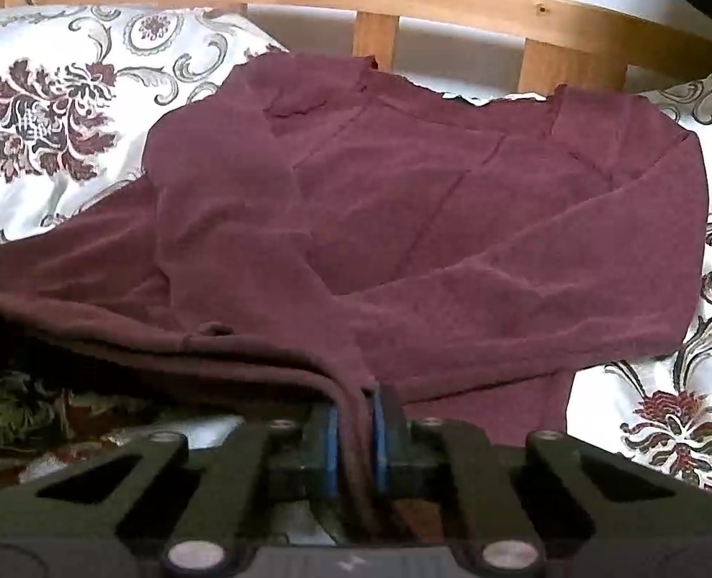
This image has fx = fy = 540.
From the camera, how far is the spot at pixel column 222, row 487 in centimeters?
7.1 cm
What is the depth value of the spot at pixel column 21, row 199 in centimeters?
37.7 cm
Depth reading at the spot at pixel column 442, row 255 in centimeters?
34.5 cm
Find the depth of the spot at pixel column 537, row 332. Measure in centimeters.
29.2 cm
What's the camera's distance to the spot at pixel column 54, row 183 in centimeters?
40.4 cm
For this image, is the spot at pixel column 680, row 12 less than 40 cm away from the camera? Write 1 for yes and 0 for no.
0
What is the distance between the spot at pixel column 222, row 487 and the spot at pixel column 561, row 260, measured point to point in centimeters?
30.1 cm
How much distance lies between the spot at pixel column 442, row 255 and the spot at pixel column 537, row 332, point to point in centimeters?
8.5 cm
